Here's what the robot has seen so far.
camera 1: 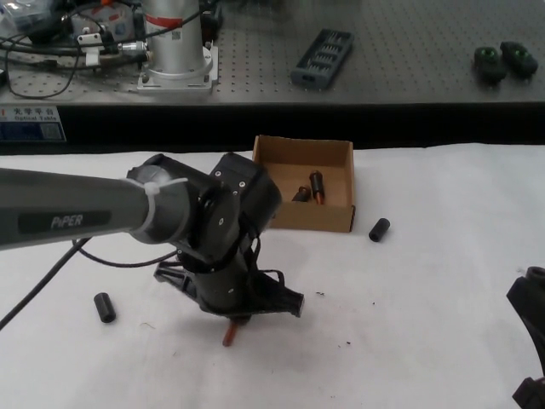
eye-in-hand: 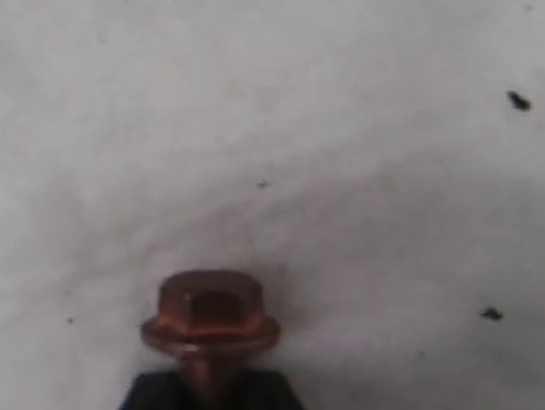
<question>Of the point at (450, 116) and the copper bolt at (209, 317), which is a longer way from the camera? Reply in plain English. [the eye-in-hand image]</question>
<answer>It's the point at (450, 116).</answer>
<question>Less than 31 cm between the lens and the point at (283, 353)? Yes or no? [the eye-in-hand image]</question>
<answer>Yes</answer>
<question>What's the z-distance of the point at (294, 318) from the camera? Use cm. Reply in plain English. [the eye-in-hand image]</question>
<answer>13.8 cm, roughly.</answer>
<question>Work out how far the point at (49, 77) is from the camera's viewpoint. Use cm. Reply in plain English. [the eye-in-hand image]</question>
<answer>About 13.0 cm from the camera.</answer>
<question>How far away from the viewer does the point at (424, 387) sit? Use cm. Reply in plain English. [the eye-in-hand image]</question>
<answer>14.2 cm, roughly.</answer>
